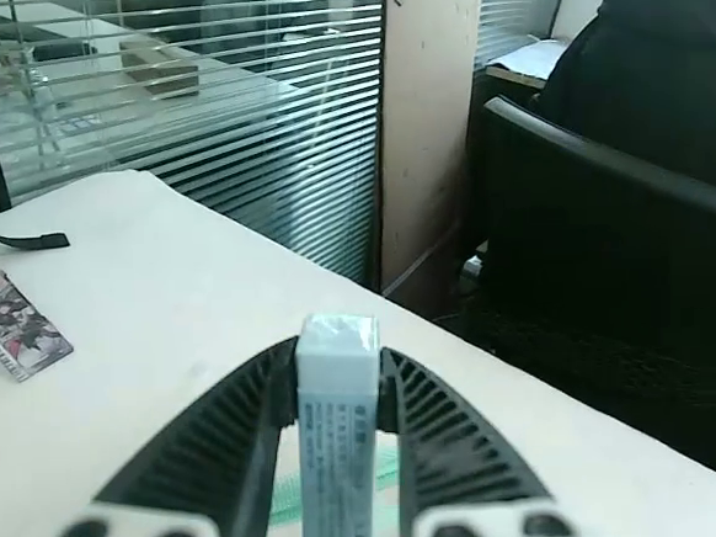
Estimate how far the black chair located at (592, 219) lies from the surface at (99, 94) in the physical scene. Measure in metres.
Estimated: 0.629 m.
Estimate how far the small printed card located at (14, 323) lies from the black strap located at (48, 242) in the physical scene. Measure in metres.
Estimated: 0.149 m.
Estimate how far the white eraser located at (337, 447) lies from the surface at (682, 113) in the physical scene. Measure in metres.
Estimated: 0.646 m.
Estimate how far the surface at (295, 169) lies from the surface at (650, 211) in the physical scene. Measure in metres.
Estimated: 0.690 m.
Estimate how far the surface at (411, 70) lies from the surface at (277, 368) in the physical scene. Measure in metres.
Estimated: 1.086 m.
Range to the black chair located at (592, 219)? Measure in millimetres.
Somewhere near 610 mm.
